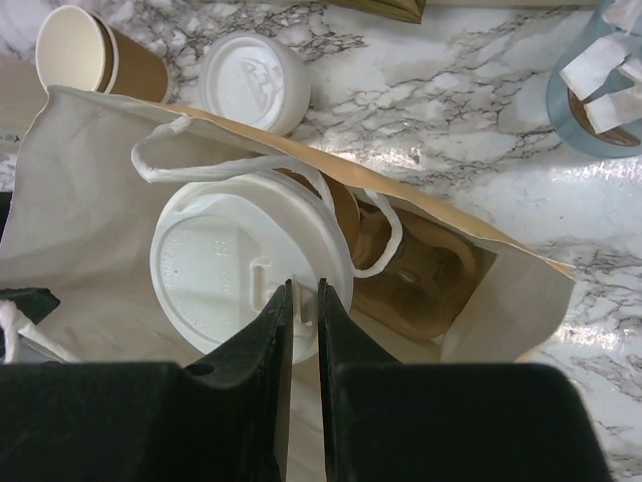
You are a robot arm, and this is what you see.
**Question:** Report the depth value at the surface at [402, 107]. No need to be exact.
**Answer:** 37 centimeters.

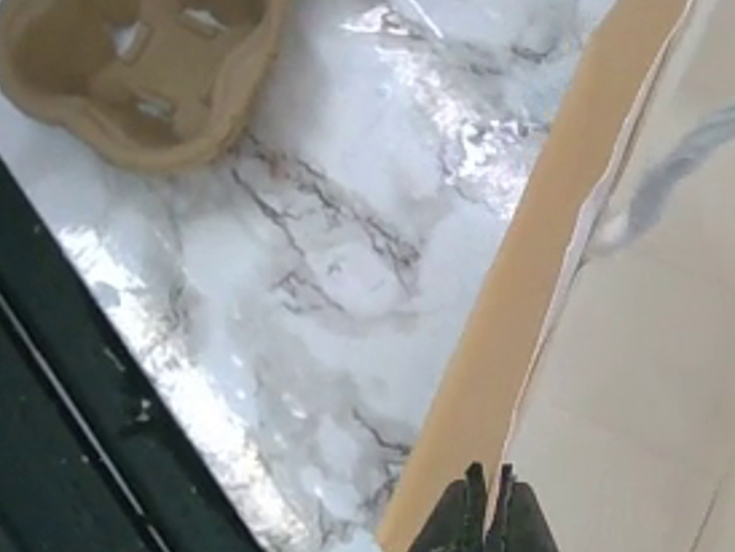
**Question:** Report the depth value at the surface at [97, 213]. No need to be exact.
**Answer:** 46 centimeters.

